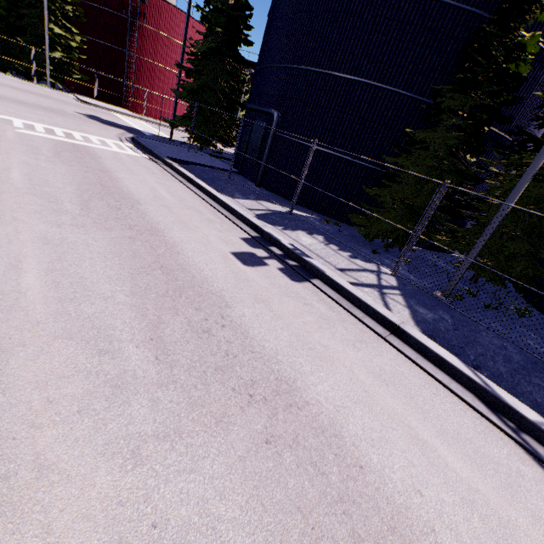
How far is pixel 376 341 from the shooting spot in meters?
5.41

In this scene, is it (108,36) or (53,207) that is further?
(108,36)

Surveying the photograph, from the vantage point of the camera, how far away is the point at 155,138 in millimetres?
20547

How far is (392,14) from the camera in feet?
36.0

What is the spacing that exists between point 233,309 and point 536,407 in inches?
243

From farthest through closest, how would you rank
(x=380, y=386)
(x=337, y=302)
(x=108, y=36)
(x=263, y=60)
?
(x=108, y=36)
(x=263, y=60)
(x=337, y=302)
(x=380, y=386)

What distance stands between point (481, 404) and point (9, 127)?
1724 centimetres

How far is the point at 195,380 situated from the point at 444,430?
358cm

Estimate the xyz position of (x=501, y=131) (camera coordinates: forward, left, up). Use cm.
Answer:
(1253, -1055, 648)

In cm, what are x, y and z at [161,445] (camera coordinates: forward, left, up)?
(259, 105, -166)

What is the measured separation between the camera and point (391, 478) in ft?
9.91

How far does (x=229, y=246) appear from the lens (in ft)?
23.7

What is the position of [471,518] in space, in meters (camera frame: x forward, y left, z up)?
(2.91, -2.13, -2.63)

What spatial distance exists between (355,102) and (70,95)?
32.1 m

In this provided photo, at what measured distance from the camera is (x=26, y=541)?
1830mm

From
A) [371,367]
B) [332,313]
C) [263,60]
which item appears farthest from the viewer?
[263,60]

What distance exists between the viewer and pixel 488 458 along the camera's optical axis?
3.69 m

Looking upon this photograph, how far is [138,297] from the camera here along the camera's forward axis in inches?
171

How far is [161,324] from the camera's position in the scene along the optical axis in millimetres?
3982

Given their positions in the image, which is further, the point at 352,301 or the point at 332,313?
the point at 352,301

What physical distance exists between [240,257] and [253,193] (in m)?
7.85

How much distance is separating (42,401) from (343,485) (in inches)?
122

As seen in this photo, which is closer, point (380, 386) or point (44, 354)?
point (44, 354)
